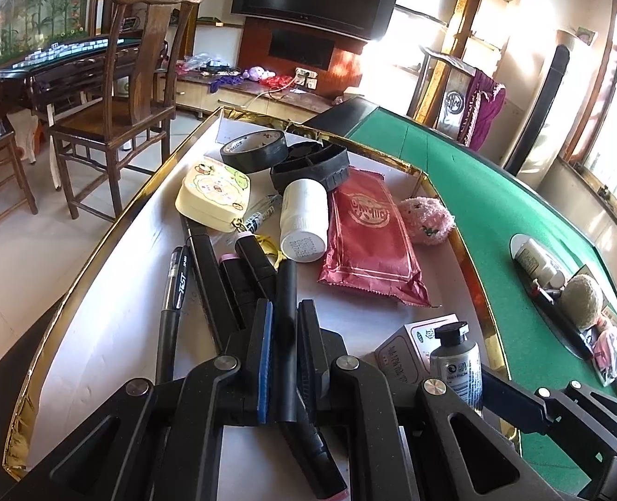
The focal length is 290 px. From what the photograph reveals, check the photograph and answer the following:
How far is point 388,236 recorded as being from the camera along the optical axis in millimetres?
207

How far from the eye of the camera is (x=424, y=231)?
9.02 inches

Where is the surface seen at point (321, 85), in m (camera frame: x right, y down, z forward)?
(0.133, -1.326, 2.030)

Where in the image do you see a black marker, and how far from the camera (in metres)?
[286, 309], 0.121 metres

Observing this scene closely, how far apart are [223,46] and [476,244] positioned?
2658mm

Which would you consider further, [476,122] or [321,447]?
[476,122]

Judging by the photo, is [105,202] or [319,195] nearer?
[319,195]

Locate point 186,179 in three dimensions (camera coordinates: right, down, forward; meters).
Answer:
(-0.076, -0.044, 0.162)

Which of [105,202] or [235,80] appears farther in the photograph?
[235,80]

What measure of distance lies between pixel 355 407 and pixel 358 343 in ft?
0.33

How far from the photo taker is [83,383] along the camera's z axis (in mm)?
93

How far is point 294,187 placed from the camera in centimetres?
20.3

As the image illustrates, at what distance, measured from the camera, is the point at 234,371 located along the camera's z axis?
7.4 cm

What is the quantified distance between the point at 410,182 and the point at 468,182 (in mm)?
237

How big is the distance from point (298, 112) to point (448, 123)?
113.3 centimetres

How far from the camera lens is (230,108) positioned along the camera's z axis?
0.25 metres

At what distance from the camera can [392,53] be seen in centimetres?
170.4

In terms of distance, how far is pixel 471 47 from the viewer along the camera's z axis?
140.8 centimetres
